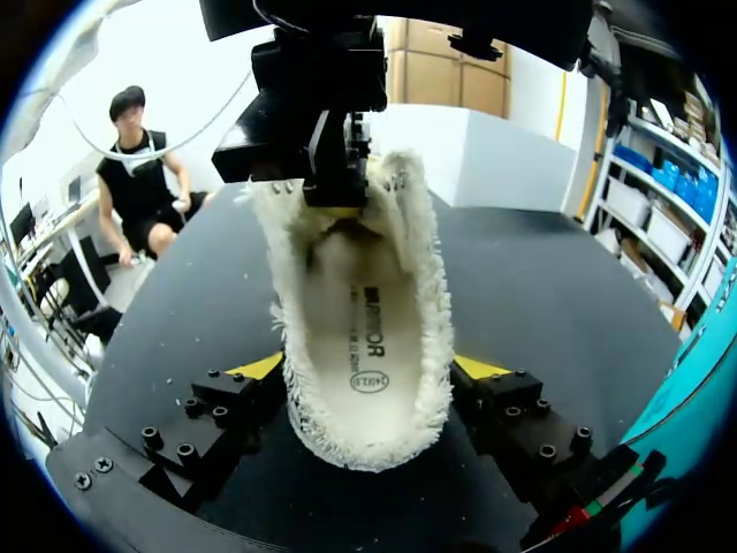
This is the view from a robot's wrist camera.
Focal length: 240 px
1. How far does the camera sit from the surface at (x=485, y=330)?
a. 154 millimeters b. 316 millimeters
a.
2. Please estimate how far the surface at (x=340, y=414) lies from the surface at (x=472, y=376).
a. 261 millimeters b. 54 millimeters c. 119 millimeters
b.
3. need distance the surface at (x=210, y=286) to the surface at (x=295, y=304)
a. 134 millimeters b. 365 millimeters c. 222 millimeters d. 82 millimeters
a.
